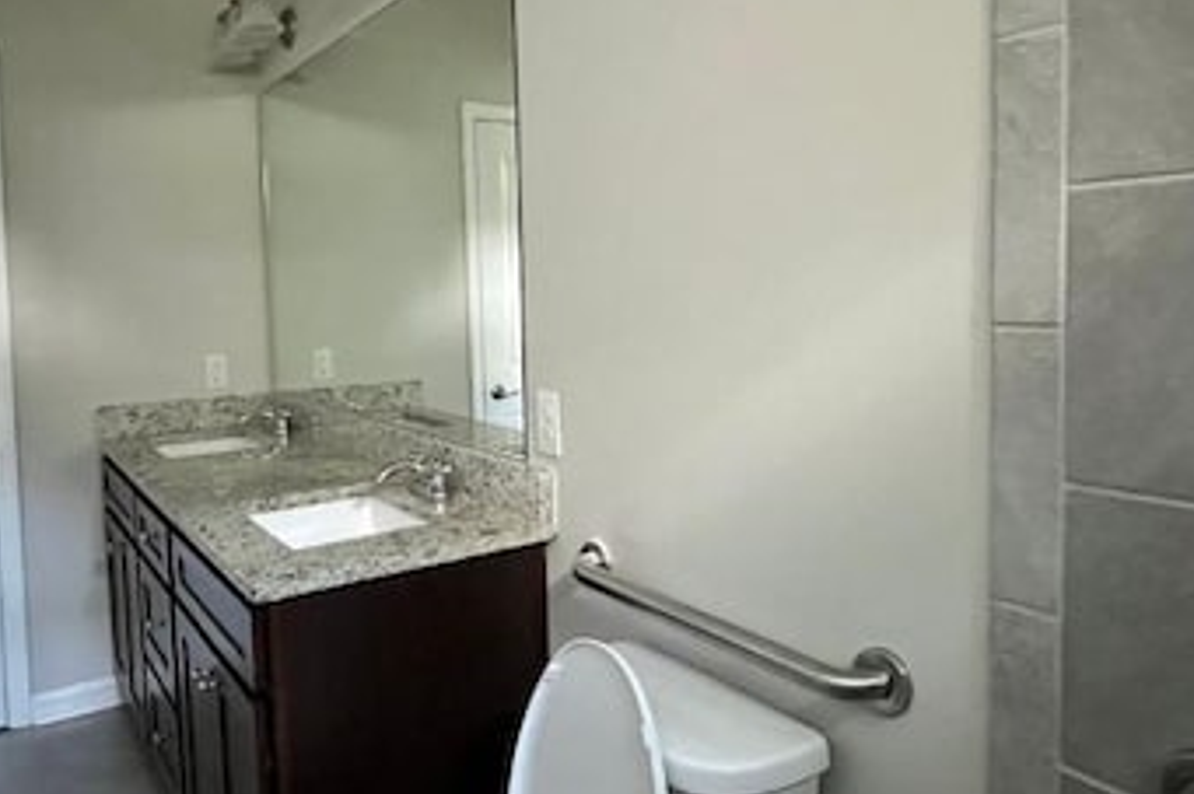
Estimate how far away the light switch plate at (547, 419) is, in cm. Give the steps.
Edge pixels: (547, 388), (547, 458)
True span ≈ 13.7 cm
Span in the image = 458 - 388 = 70 px
Focal length ≈ 920 px
Distance from the camera = focal length · true span / span in the image = 920 · 13.7 / 70 = 180.1 cm
